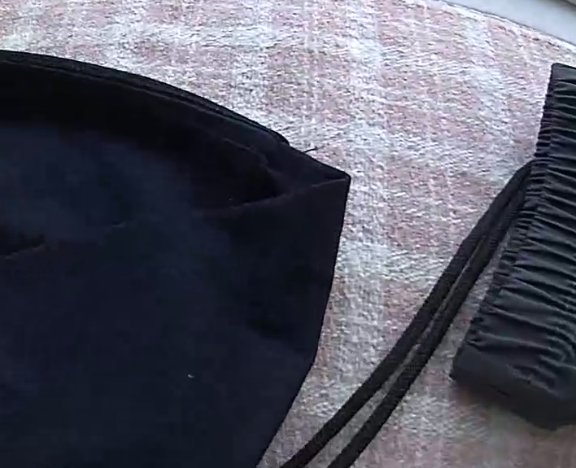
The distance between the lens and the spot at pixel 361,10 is 19.4 centimeters.
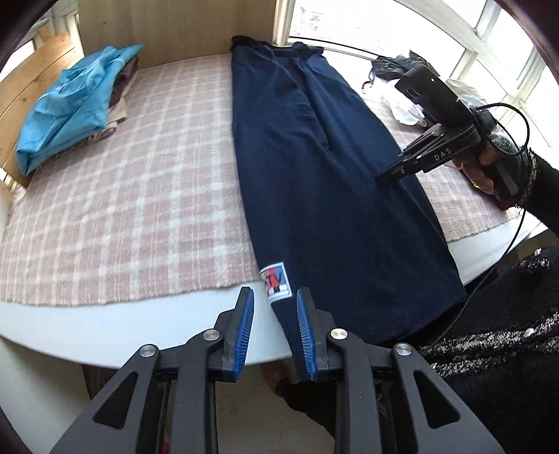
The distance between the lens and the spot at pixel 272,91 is 29.7 centimeters.
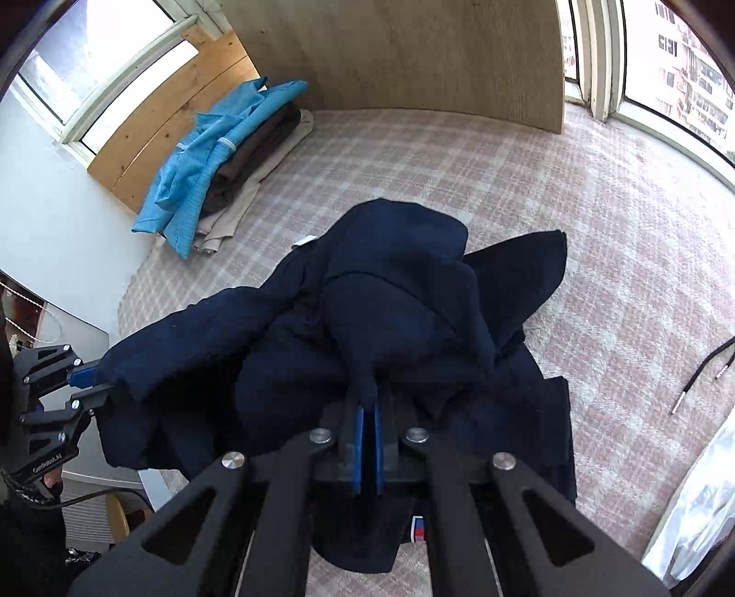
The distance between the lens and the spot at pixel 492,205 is 22.7 centimeters.
